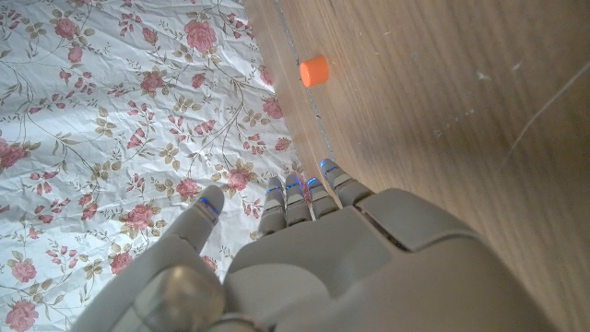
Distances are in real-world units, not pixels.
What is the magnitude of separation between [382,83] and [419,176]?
7.2 cm

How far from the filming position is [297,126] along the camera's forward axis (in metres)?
0.467

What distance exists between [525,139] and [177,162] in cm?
58.3

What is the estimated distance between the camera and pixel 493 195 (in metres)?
0.109

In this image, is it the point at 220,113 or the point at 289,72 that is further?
the point at 220,113

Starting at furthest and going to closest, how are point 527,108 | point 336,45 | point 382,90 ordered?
1. point 336,45
2. point 382,90
3. point 527,108

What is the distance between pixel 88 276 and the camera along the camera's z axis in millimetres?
469

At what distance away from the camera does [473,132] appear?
108 mm

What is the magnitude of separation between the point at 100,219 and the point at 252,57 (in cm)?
52.6

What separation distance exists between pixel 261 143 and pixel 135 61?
1.286ft

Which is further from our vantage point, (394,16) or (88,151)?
(88,151)

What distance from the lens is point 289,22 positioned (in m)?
0.297

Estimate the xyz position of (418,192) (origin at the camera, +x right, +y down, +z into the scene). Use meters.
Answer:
(0.101, 0.016, 0.162)

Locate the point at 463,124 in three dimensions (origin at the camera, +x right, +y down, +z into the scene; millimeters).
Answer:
(94, -23, 112)

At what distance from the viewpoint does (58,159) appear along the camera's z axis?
0.501 m

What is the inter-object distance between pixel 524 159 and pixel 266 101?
0.543 metres

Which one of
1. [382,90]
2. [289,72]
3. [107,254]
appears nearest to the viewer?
[382,90]

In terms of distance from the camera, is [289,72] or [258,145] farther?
[258,145]

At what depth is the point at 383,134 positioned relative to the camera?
0.180m

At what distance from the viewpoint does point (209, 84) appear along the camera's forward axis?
563 millimetres

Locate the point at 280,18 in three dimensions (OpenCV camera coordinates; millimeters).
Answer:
(-16, -223, 330)

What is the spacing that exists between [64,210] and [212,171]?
0.337 m

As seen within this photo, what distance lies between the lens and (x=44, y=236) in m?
0.464
